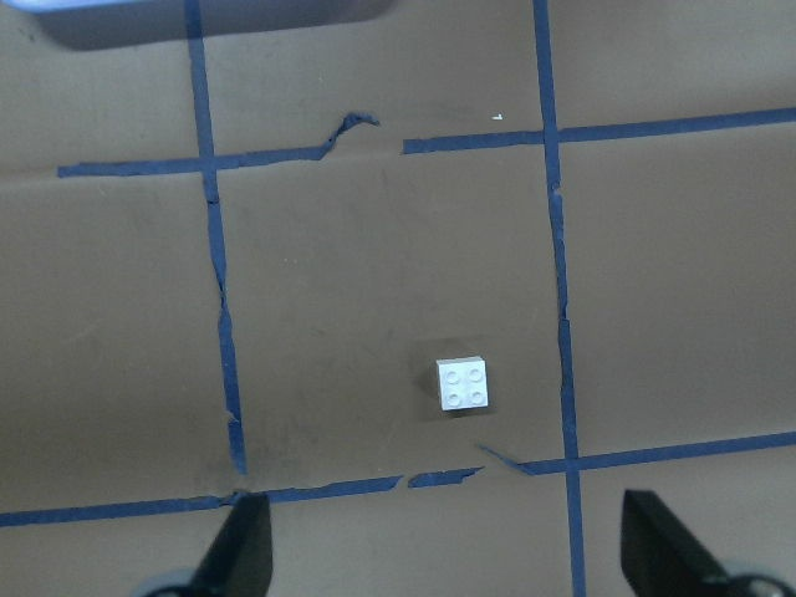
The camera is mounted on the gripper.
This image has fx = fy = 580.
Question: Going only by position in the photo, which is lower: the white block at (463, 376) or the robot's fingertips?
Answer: the robot's fingertips

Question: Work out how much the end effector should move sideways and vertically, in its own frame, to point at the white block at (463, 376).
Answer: right by 0.030 metres, down by 0.020 metres

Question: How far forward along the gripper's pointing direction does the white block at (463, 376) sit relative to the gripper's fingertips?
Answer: 0.229 metres

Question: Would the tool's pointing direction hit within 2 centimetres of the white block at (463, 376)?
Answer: no

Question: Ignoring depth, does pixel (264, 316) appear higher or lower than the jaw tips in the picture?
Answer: higher

